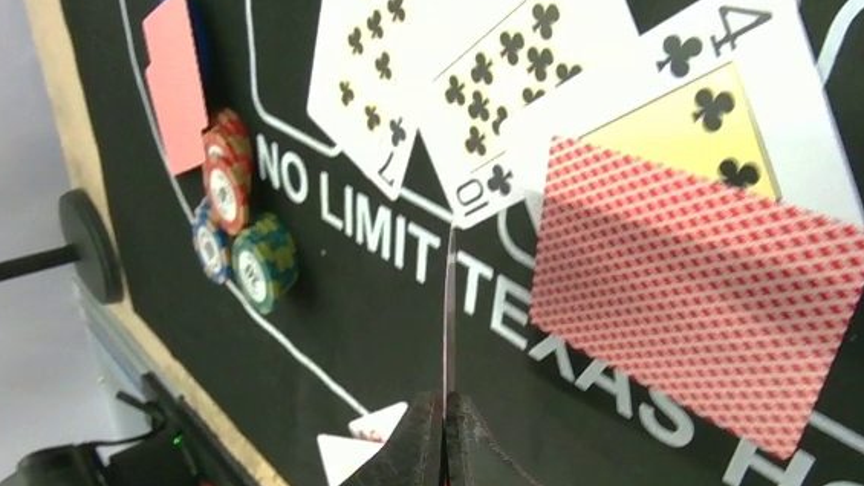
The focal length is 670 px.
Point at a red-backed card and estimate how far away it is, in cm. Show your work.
Location: (698, 280)
Opposite edges: (538, 245), (836, 348)
Apparent span = √((836 - 538)² + (348 - 245)²) = 315 px
True span ≈ 8.6 cm
Depth = focal length · true span / apparent span = 670 · 8.6 / 315 = 18.3 cm
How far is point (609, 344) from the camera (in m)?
0.198
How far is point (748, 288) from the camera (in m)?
0.159
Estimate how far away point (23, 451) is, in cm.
78.6
